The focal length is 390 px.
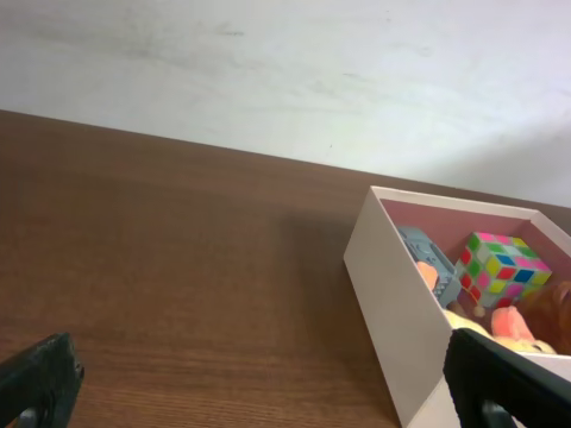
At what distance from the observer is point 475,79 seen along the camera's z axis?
1.909ft

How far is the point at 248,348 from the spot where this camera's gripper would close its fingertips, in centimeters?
21.7

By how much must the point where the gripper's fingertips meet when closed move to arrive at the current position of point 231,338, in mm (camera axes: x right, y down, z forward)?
(-37, 65, 209)

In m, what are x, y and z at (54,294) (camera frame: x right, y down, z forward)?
(-0.186, 0.065, 0.299)

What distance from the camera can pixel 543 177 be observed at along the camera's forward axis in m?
0.674

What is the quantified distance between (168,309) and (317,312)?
130 millimetres

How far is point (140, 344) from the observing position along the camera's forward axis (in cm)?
28.0

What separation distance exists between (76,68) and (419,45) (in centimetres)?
49.1

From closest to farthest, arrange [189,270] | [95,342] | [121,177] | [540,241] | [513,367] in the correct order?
[513,367]
[95,342]
[189,270]
[540,241]
[121,177]

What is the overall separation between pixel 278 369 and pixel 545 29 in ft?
1.921

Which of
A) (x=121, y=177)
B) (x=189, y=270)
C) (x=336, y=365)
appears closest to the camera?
(x=336, y=365)

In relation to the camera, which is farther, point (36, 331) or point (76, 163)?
point (76, 163)

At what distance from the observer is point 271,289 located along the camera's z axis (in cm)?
36.2

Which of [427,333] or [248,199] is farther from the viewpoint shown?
[248,199]

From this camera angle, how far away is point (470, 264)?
0.420 meters

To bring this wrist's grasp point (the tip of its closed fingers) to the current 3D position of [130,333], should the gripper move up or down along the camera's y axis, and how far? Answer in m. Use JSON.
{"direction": "down", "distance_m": 0.056}

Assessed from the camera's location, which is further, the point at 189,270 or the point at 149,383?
the point at 189,270

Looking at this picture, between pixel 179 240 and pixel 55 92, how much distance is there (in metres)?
0.352

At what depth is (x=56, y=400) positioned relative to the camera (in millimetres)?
83

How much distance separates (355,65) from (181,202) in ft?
1.049

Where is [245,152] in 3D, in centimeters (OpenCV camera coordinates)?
(-6.4, -9.7, 61.5)

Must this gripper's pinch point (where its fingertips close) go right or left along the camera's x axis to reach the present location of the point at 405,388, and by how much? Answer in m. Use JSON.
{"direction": "right", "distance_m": 0.090}

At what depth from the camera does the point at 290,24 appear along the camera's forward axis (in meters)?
0.529

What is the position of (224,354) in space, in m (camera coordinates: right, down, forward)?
(-0.047, 0.107, 0.290)

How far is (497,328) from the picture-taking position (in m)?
0.295

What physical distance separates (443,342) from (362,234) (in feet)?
0.523

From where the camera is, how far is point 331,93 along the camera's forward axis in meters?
0.581
